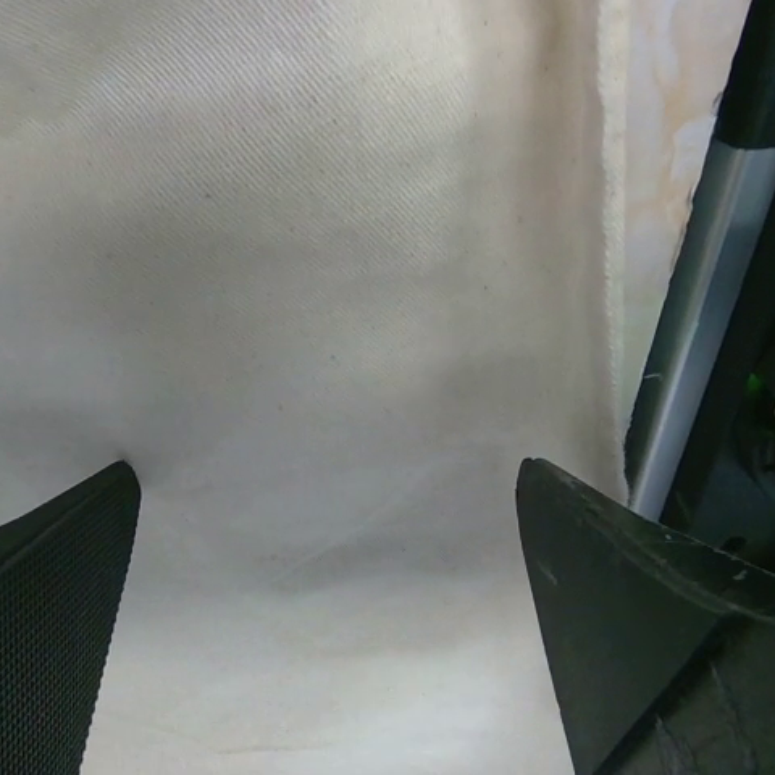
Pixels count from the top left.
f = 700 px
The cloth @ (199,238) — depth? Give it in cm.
12.4 centimetres
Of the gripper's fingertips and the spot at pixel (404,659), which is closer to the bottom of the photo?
the spot at pixel (404,659)
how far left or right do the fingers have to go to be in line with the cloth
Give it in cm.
2.3 centimetres left
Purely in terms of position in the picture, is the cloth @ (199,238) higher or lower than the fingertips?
higher
